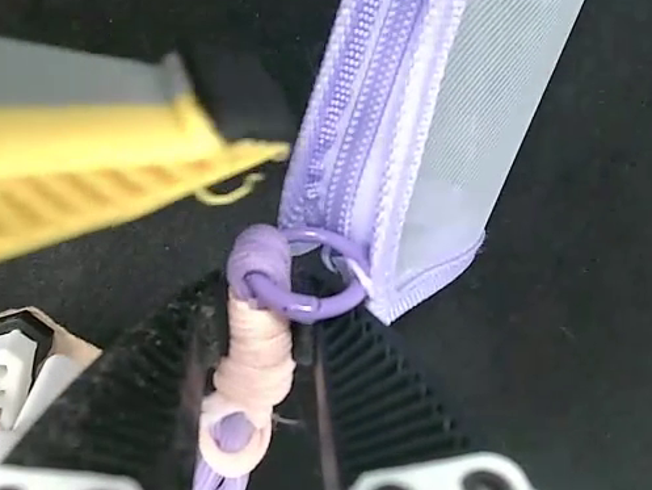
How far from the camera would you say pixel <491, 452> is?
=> 9 centimeters from the camera.
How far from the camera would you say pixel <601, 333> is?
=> 25 centimeters from the camera.
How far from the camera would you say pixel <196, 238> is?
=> 21 centimeters from the camera.
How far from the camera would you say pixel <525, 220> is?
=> 23 centimeters from the camera.
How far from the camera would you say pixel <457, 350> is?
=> 24 centimeters from the camera.
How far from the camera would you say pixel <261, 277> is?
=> 11 centimeters from the camera.
